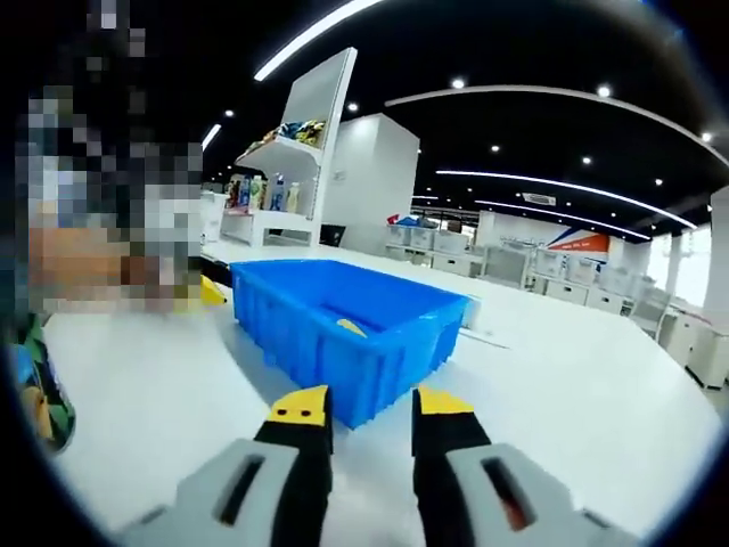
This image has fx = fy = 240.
distance from the spot at pixel (x=342, y=293) to the spot at pixel (x=359, y=356) (centimetres)	23.1
camera proximity the spot at pixel (x=262, y=292) vs the spot at pixel (x=375, y=303)	spot at pixel (x=262, y=292)
lens-to-spot at pixel (x=328, y=340) distance (centimetres)	13.9
the spot at pixel (x=342, y=293) depth (from camera) (centimetres)	35.2
spatial distance the spot at pixel (x=328, y=340) to the spot at pixel (x=262, y=292) (centimetres)	9.1
real distance the spot at pixel (x=360, y=127) to the spot at pixel (x=264, y=413) (centimetres)	345.3
the spot at pixel (x=264, y=413) depth estimate (centimetres)	13.4
depth at the spot at pixel (x=360, y=127) (centimetres)	285.6
